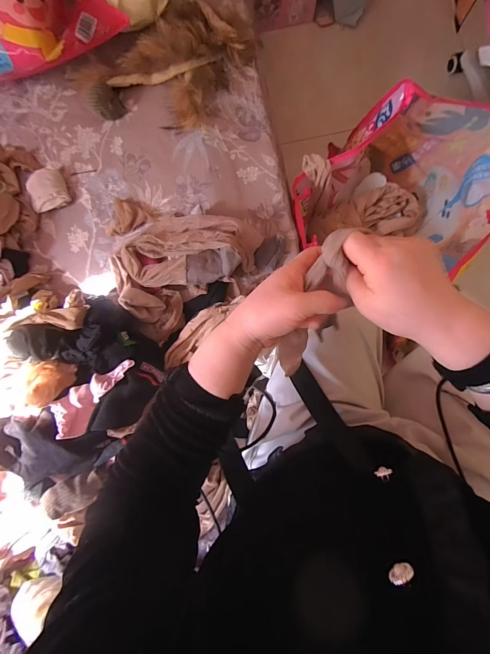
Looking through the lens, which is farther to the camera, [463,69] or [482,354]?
[463,69]

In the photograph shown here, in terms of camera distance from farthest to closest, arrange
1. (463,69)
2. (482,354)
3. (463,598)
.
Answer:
1. (463,69)
2. (482,354)
3. (463,598)

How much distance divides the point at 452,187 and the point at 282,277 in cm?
69.4

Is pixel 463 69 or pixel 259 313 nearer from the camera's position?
pixel 259 313

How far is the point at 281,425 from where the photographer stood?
0.45 m

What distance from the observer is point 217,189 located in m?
0.59

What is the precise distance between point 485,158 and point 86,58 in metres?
0.83

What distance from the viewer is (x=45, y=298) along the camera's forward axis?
55.9cm

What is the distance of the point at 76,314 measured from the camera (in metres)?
0.49

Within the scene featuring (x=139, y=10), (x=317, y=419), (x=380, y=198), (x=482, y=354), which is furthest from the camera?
(x=380, y=198)

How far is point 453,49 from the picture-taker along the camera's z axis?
99.0cm

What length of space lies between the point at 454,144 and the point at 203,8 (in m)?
0.60

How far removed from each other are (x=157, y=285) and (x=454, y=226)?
2.126ft

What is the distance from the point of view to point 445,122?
0.66m

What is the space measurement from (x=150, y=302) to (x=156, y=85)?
1.431ft

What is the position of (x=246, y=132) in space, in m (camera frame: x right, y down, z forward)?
(0.003, -0.385, 0.613)

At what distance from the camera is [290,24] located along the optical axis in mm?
1019

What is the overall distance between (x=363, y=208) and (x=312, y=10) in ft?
2.60

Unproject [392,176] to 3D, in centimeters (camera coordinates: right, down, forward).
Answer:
(43.9, -44.7, 91.7)

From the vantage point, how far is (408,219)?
2.478 ft

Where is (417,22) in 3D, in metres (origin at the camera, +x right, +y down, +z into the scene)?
(0.577, -1.015, 1.001)

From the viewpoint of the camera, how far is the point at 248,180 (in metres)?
0.61

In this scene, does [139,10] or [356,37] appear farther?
[356,37]
